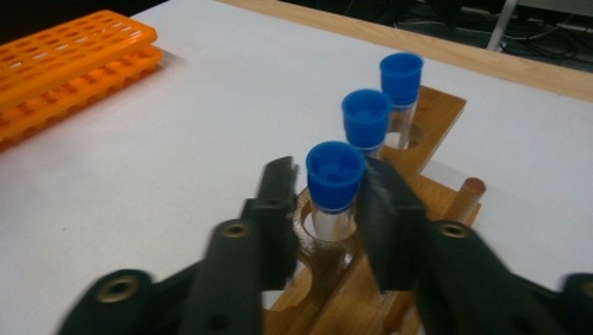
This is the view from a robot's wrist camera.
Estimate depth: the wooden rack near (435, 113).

I'd say 6.2in.

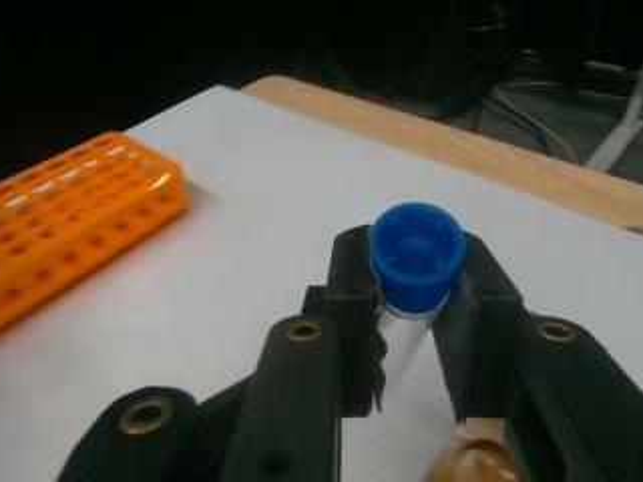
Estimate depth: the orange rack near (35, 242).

I'd say 13.4in.

